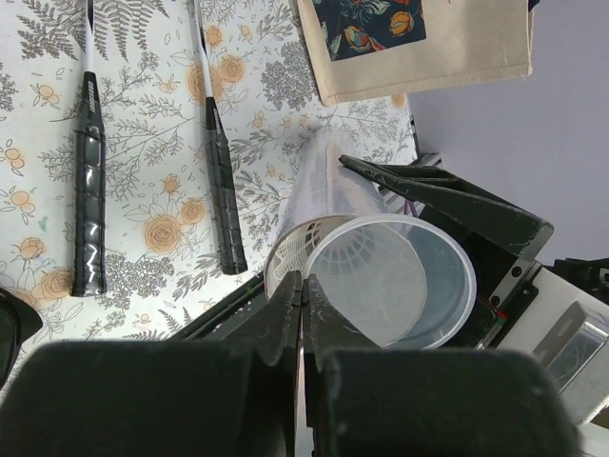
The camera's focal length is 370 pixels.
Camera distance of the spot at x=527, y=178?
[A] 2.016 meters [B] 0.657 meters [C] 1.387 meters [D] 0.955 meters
B
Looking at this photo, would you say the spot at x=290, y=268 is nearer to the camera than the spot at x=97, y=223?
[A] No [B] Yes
B
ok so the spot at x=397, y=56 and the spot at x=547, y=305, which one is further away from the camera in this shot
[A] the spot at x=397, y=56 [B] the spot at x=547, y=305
A
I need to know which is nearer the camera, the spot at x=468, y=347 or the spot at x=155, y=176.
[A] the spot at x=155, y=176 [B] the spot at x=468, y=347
B
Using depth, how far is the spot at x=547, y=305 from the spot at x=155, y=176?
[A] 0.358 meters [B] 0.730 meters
A
